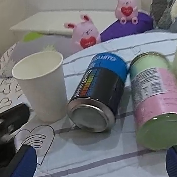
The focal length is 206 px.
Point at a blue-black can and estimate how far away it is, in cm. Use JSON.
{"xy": [99, 93], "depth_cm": 25.3}
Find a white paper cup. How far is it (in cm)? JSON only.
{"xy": [42, 88], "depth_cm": 25.6}
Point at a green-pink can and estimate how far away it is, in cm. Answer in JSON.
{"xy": [158, 100], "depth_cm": 22.2}
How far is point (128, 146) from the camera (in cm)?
25.4
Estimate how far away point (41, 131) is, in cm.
28.8
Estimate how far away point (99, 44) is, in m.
0.482
